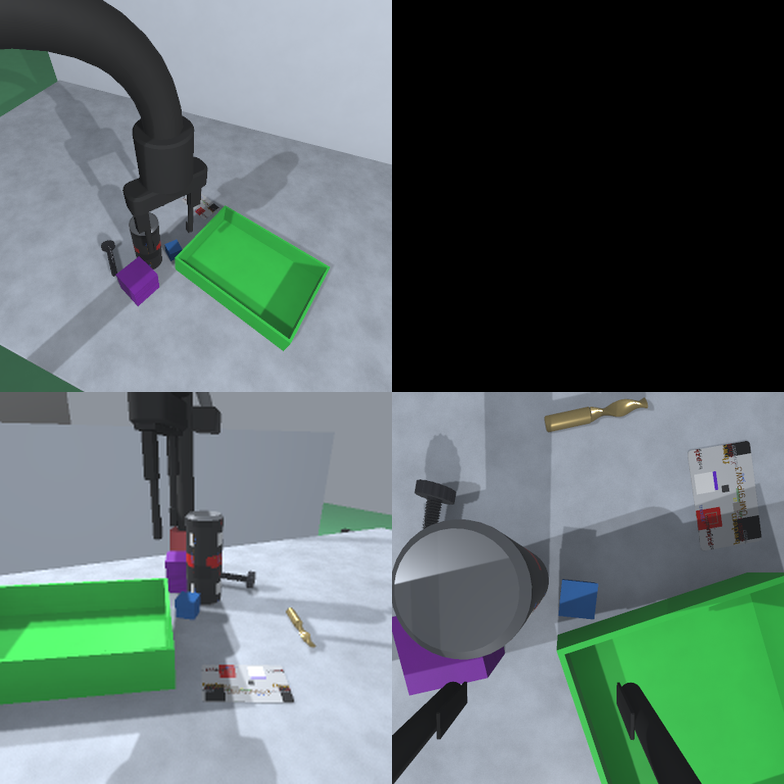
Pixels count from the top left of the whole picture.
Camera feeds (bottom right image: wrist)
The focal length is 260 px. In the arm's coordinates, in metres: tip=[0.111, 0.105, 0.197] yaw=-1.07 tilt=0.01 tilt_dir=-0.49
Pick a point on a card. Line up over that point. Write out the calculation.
Card: at (724, 495)
Spot straight below the gripper: (551, 634)
Gap right in the picture ≈ 0.149 m
Gap up in the picture ≈ 0.122 m
Picture right, in the arm's axes = (cos(yaw), sin(yaw)) = (cos(-1.07), sin(-1.07)) = (0.480, -0.877)
Picture up, in the arm's axes = (-sin(yaw), cos(yaw)) = (0.877, 0.480)
Move = gap right · picture right + gap up · picture up = 0.149 · (0.480, -0.877) + 0.122 · (0.877, 0.480) = (0.179, -0.072) m
New position = tip + move = (0.111, 0.105) + (0.179, -0.072) = (0.290, 0.033) m
Length of the move = √(0.179² + (-0.072)²) = 0.193 m
Lined up already (within 0.02 m)? 0.193 ≥ 0.02, so no
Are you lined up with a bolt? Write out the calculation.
Bolt: at (434, 499)
Spot straight below the gripper: (551, 634)
Gap right in the picture ≈ -0.091 m
Gap up in the picture ≈ 0.110 m
Picture right, in the arm's axes = (cos(yaw), sin(yaw)) = (cos(-1.07), sin(-1.07)) = (0.480, -0.877)
Picture up, in the arm's axes = (-sin(yaw), cos(yaw)) = (0.877, 0.480)
Move = gap right · picture right + gap up · picture up = -0.091 · (0.480, -0.877) + 0.110 · (0.877, 0.480) = (0.053, 0.133) m
New position = tip + move = (0.111, 0.105) + (0.053, 0.133) = (0.164, 0.238) m
Length of the move = √(0.053² + 0.133²) = 0.143 m
Lined up (within 0.02 m)? 0.143 ≥ 0.02, so no
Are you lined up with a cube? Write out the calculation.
Cube: at (578, 598)
Spot straight below the gripper: (551, 634)
Gap right in the picture ≈ 0.022 m
Gap up in the picture ≈ 0.034 m
Picture right, in the arm's axes = (cos(yaw), sin(yaw)) = (cos(-1.07), sin(-1.07)) = (0.480, -0.877)
Picture up, in the arm's axes = (-sin(yaw), cos(yaw)) = (0.877, 0.480)
Move = gap right · picture right + gap up · picture up = 0.022 · (0.480, -0.877) + 0.034 · (0.877, 0.480) = (0.040, -0.003) m
New position = tip + move = (0.111, 0.105) + (0.040, -0.003) = (0.151, 0.102) m
Length of the move = √(0.040² + (-0.003)²) = 0.040 m
Lined up (within 0.02 m)? 0.040 ≥ 0.02, so no
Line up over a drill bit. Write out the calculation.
Drill bit: at (591, 414)
Spot straight below the gripper: (551, 634)
Gap right in the picture ≈ 0.032 m
Gap up in the picture ≈ 0.182 m
Picture right, in the arm's axes = (cos(yaw), sin(yaw)) = (cos(-1.07), sin(-1.07)) = (0.480, -0.877)
Picture up, in the arm's axes = (-sin(yaw), cos(yaw)) = (0.877, 0.480)
Move = gap right · picture right + gap up · picture up = 0.032 · (0.480, -0.877) + 0.182 · (0.877, 0.480) = (0.175, 0.059) m
New position = tip + move = (0.111, 0.105) + (0.175, 0.059) = (0.286, 0.164) m
Length of the move = √(0.175² + 0.059²) = 0.185 m
Lined up already (within 0.02 m)? 0.185 ≥ 0.02, so no
